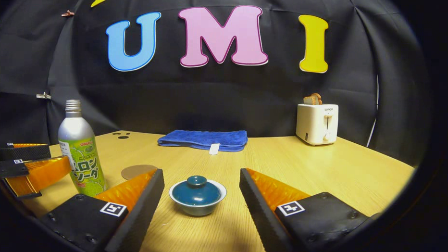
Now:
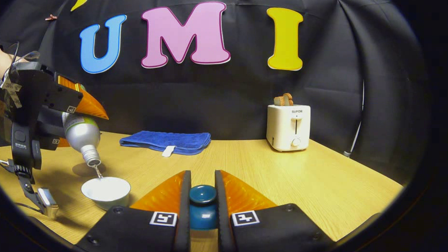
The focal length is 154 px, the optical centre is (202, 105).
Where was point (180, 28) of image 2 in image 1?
[219, 29]
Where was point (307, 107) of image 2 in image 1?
[336, 106]
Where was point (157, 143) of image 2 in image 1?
[200, 142]
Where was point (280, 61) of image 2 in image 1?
[310, 64]
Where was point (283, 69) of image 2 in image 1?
[312, 71]
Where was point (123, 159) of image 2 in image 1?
[172, 160]
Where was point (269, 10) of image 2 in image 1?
[300, 17]
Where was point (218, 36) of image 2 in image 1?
[257, 39]
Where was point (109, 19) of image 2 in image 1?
[140, 16]
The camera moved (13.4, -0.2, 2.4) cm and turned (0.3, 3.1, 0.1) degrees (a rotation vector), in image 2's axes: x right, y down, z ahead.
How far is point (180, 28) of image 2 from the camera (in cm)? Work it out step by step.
In image 1: (219, 29)
Lens distortion: too large to triangulate
Depth by eye ≈ 56.6 cm
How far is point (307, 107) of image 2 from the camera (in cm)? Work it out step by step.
In image 1: (336, 106)
Lens distortion: too large to triangulate
Depth by eye ≈ 40.5 cm
